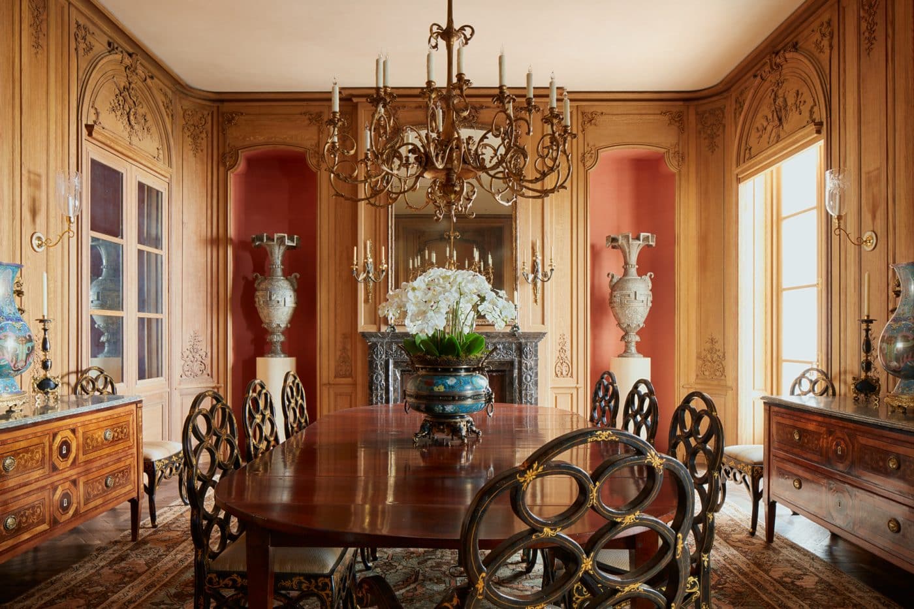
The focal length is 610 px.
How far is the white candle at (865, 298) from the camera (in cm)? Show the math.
Endpoints: (866, 271), (866, 318)
Actual span ≈ 23.2 cm
Span in pixels = 318 − 271 = 47 px
Depth = focal length × actual span / span in pixels = 610 × 23.2 / 47 = 301.1 cm
